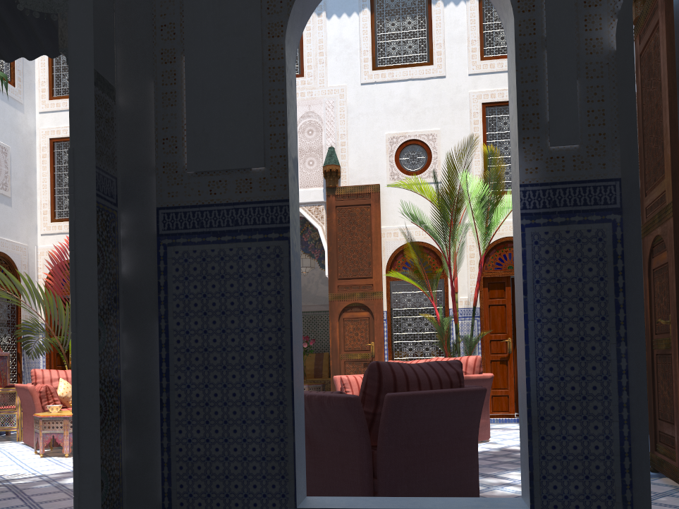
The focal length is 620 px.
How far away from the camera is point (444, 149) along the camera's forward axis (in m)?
6.71

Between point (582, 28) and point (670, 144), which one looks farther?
point (670, 144)

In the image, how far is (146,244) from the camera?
2047mm

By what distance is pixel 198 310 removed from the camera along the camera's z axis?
1972mm

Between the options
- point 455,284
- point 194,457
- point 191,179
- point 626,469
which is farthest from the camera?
point 455,284

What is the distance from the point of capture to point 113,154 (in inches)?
81.7

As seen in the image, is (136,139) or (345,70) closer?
(136,139)

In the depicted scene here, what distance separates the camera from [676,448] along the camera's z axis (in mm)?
2874

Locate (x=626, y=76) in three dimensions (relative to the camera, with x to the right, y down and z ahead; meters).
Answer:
(0.81, -0.49, 1.83)

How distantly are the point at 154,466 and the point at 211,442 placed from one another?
22 cm

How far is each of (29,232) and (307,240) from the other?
3126 mm

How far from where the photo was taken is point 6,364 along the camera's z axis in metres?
6.24

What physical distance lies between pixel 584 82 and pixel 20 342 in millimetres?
6492

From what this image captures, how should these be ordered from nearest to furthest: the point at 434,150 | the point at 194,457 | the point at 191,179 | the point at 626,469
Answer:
the point at 626,469
the point at 194,457
the point at 191,179
the point at 434,150

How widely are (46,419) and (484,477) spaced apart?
3.30 meters

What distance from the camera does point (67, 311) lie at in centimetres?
580

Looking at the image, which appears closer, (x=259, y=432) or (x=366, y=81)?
(x=259, y=432)

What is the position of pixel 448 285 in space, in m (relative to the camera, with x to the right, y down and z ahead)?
(1.13, 0.33, 6.46)

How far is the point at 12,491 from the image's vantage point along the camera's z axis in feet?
10.7

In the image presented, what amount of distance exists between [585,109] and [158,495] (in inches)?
69.9

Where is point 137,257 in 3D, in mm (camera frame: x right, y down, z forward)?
(-664, 12, 2043)

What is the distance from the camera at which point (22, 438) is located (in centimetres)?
567

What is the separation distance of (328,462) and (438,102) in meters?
5.01
